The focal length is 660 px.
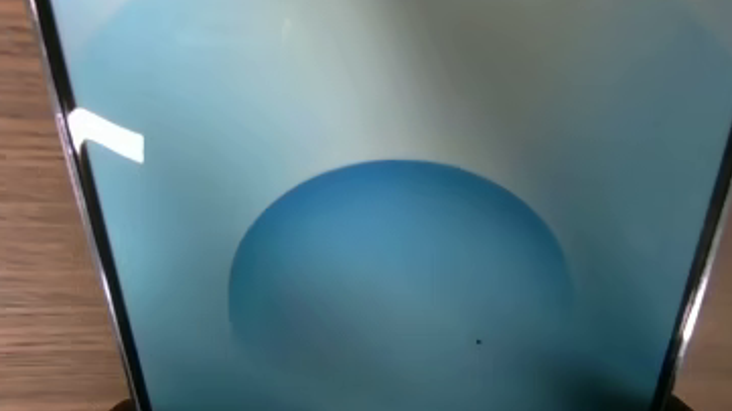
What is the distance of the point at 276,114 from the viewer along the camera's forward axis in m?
0.072

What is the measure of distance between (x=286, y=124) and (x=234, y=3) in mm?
14

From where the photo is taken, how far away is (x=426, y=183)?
0.075 metres

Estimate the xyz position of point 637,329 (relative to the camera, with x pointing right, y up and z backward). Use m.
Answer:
(0.034, -0.016, -0.081)

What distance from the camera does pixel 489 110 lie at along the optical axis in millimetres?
71

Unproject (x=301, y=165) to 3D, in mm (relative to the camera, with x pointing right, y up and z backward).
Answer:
(-7, 5, -75)

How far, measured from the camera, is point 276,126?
0.073m

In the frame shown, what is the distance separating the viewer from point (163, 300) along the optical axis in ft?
0.274

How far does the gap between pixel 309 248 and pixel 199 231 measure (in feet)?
0.043

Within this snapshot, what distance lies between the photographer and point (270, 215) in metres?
0.078

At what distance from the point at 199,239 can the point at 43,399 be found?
0.091 meters

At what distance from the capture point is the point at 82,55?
0.070 m

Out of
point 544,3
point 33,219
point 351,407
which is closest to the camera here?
point 544,3

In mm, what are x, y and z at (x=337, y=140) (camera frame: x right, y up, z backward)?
(-3, 7, -73)

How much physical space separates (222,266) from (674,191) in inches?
2.12

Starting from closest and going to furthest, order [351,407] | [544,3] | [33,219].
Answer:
[544,3] < [351,407] < [33,219]

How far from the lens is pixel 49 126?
4.62 inches

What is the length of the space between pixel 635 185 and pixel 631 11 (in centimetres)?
2.0

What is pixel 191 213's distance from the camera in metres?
0.078

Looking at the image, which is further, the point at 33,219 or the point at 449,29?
the point at 33,219

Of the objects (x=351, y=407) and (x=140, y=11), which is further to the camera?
(x=351, y=407)

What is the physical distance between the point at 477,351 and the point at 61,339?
94 mm

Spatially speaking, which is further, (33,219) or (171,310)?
(33,219)
